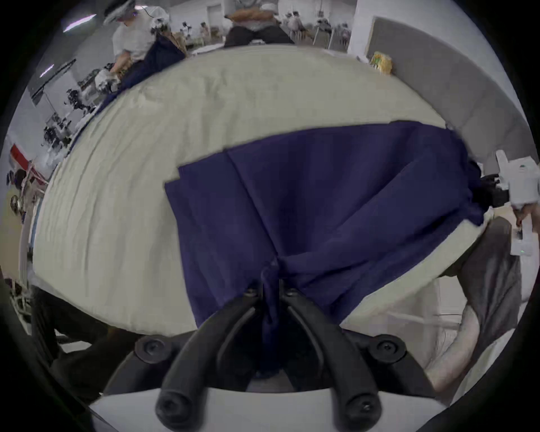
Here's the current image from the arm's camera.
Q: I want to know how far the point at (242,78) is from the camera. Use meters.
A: 0.274 meters, roughly.
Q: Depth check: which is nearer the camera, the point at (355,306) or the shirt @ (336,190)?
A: The point at (355,306), by the look of it.
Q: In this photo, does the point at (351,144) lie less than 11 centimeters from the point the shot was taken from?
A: no
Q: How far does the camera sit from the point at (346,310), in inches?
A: 4.6 inches or so.
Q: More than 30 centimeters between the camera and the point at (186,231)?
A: no
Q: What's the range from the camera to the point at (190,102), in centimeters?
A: Looks like 23.5 centimeters.
